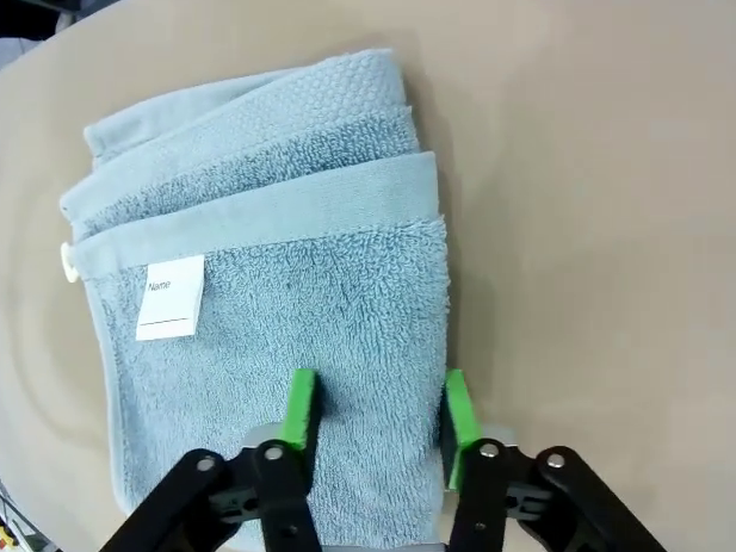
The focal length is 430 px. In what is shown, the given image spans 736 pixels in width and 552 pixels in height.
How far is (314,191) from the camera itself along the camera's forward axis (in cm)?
12.9

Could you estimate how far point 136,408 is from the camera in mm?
182

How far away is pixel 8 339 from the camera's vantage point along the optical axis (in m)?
0.278

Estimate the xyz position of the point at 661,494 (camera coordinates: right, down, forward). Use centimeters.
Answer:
(12.4, 9.2, 13.5)

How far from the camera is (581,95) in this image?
11.3 cm

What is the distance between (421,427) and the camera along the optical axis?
135 millimetres

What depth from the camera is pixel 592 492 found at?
0.079 meters

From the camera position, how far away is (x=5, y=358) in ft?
0.963

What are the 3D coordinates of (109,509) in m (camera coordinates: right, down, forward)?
(-0.232, 0.208, 0.296)

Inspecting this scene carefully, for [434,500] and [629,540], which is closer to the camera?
[629,540]

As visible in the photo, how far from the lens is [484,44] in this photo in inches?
4.67

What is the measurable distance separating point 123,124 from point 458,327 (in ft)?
0.541

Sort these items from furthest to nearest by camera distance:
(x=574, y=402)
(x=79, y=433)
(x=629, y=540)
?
(x=79, y=433)
(x=574, y=402)
(x=629, y=540)

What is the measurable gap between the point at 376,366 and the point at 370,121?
7.6 cm

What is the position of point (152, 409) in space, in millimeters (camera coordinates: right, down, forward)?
(-102, 63, 180)

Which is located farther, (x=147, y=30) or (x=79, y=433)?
(x=79, y=433)

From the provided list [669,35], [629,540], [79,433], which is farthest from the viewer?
[79,433]

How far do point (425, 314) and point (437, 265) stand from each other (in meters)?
0.015

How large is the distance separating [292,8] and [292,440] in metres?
0.143

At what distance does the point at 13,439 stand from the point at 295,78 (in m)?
0.524

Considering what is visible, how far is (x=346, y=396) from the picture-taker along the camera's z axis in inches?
5.60

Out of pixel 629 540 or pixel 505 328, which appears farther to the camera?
pixel 505 328

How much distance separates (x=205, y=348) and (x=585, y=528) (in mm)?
145
